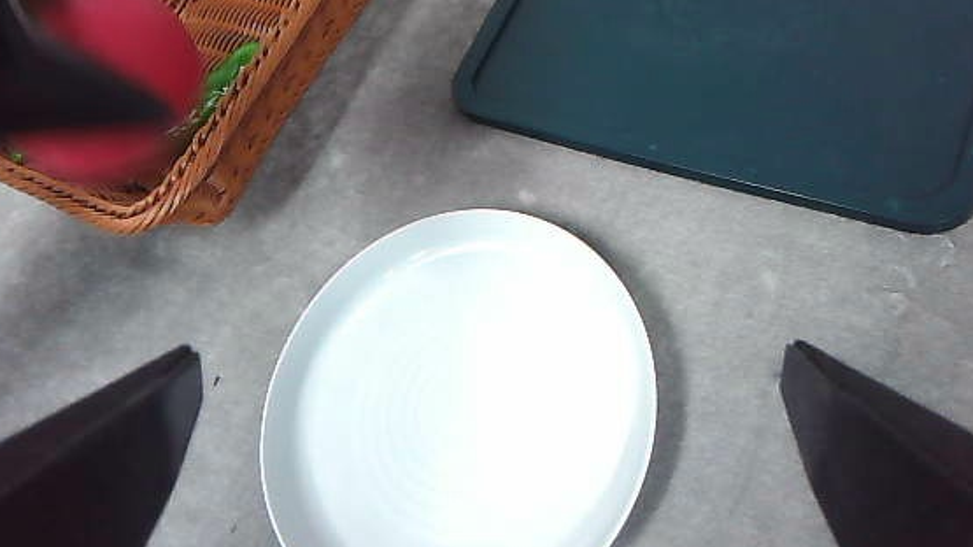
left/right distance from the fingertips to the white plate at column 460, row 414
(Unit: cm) 1.4 to the left
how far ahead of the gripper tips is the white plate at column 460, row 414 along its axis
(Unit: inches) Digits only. 7.4
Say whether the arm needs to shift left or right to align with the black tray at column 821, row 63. right
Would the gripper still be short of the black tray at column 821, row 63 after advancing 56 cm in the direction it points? no
